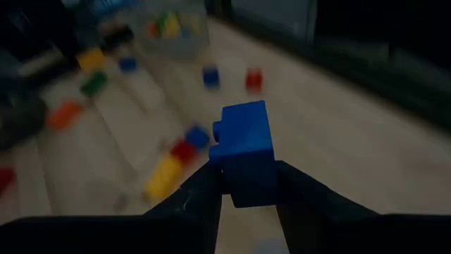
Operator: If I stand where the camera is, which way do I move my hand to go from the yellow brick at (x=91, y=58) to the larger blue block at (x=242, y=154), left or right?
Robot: right
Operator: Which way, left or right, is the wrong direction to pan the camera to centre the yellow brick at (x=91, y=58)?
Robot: right
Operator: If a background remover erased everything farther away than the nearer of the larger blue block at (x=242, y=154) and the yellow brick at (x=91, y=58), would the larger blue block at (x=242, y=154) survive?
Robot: yes
